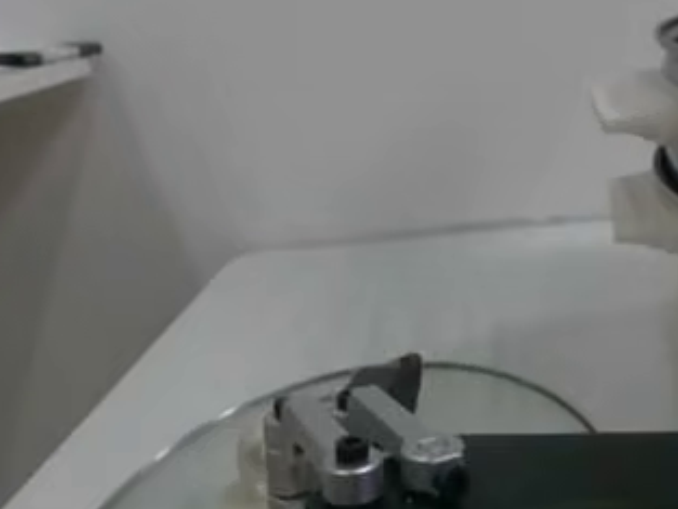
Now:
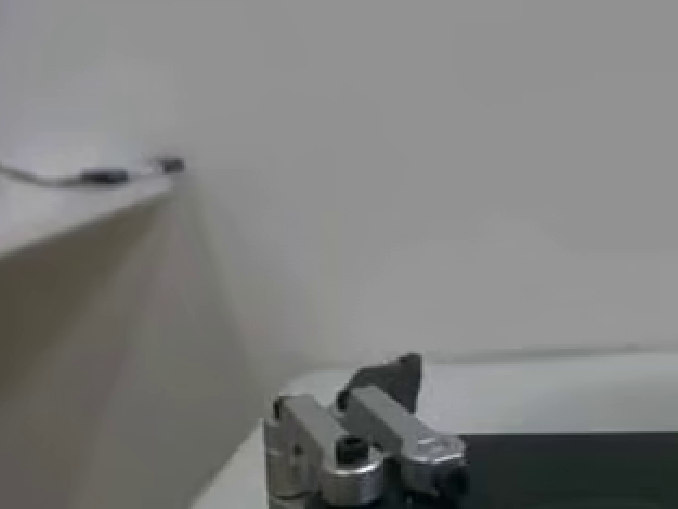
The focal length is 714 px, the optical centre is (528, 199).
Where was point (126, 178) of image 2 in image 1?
[41, 61]
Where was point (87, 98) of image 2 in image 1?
out of view
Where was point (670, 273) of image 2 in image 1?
[589, 147]
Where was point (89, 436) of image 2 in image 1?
[31, 321]
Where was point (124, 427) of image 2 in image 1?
[65, 312]
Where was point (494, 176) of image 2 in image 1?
[416, 54]
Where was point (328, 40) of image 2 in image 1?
out of view
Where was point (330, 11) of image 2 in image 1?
out of view
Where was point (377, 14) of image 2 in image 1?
out of view
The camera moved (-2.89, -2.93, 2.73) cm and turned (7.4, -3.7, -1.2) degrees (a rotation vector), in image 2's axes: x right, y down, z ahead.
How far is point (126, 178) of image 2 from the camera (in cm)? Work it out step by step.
Match in image 1: (41, 61)
Lens distortion: too large to triangulate
Depth ≈ 61.2 cm
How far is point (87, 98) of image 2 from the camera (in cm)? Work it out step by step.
Match in image 1: out of view, so can't triangulate
Depth ≈ 65.6 cm
